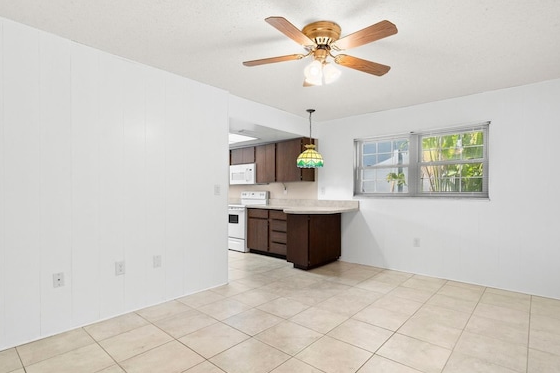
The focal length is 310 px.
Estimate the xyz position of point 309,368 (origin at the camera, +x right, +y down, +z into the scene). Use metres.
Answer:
(0.19, 1.17, 2.00)

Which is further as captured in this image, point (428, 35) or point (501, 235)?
point (501, 235)

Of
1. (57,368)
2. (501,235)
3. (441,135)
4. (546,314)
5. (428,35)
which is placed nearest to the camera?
(57,368)

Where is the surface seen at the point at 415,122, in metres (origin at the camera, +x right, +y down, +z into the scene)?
(1.91, -0.90, 4.37)

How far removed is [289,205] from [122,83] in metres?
3.59

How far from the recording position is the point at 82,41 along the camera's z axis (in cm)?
262

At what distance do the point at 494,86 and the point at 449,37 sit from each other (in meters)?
1.59

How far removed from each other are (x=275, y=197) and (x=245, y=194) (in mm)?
765

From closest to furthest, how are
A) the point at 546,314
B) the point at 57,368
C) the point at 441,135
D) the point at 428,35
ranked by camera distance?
the point at 57,368 → the point at 428,35 → the point at 546,314 → the point at 441,135

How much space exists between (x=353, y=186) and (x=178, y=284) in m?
2.99

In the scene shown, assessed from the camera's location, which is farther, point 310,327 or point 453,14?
point 310,327

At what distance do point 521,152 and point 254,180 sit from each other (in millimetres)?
4238

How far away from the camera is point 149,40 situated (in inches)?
102

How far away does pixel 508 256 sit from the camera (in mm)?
3560

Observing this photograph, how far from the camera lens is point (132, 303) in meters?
2.97

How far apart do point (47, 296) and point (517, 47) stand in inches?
169

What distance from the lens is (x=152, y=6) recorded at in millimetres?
2108

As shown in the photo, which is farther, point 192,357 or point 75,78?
point 75,78

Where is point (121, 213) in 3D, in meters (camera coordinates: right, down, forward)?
(-1.46, 0.25, 2.91)

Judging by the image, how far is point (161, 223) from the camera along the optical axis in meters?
3.20

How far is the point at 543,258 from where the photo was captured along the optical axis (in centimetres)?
335

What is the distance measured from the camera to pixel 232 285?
12.3 ft

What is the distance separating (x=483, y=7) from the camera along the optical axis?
79.7 inches
